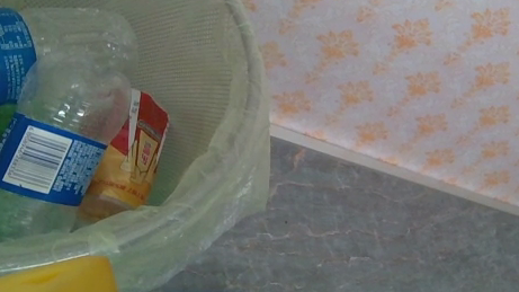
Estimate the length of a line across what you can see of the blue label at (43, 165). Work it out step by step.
Actual size ≈ 4.2 cm
Edge pixels: (32, 197), (57, 127)
Size in pixels = sqrt((57 - 32)^2 + (197 - 127)^2) = 74 px
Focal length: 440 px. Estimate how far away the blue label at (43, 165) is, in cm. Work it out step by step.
Distance from the camera = focal length * actual size / size in pixels = 440 * 4.2 / 74 = 25.0 cm
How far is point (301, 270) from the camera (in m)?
0.54
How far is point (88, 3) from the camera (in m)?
0.34
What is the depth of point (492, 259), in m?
0.74
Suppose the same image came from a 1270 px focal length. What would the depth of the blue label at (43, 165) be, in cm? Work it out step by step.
Distance from the camera = focal length * actual size / size in pixels = 1270 * 4.2 / 74 = 72.1 cm
